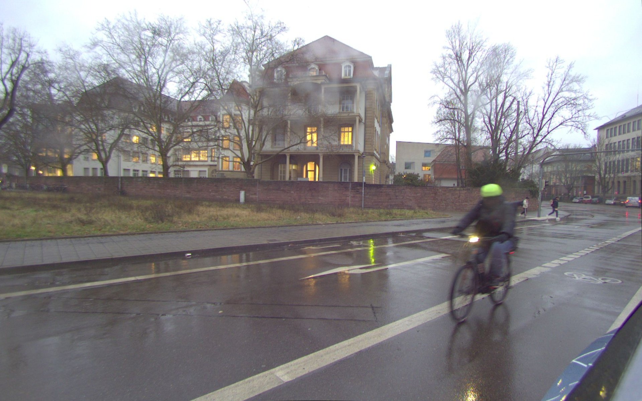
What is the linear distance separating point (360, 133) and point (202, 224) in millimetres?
33611

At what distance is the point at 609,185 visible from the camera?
73.8 m

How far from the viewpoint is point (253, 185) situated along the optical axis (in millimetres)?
33034

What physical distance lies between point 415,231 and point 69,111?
3956 cm

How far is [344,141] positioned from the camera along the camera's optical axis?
4378 cm

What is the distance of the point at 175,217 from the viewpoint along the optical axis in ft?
41.7

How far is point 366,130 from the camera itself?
42690 millimetres

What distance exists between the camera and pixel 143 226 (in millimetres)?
10982

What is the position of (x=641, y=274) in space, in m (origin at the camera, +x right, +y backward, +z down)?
(6.63, -6.78, 1.53)

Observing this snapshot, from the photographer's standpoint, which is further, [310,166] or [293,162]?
[310,166]

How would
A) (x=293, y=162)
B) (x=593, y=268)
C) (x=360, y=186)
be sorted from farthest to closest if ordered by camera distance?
(x=293, y=162), (x=360, y=186), (x=593, y=268)

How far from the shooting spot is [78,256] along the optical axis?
7130 millimetres

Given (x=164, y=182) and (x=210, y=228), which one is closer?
(x=210, y=228)

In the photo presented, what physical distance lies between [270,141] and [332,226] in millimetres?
34152

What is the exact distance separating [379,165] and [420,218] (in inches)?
1323

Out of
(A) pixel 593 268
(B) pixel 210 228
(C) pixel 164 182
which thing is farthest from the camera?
(C) pixel 164 182

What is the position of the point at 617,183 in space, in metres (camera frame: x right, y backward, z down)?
(71.81, -79.15, -3.04)

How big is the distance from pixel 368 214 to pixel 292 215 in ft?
17.5

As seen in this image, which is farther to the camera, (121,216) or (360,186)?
(360,186)

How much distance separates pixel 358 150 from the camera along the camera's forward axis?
132 ft

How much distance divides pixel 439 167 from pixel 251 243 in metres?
64.9

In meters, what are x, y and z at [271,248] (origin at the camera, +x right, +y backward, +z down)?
(-1.32, -9.69, 1.45)

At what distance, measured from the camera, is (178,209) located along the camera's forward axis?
15.7m
